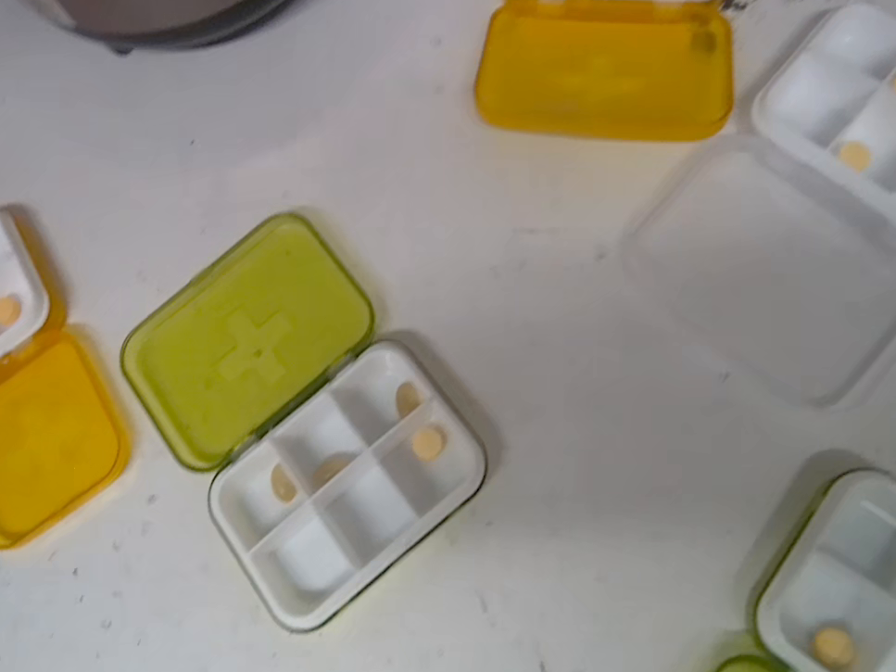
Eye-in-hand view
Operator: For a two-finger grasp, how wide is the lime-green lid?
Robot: That'd be about 0.072 metres.
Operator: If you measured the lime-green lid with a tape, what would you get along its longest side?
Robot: Roughly 0.101 metres.
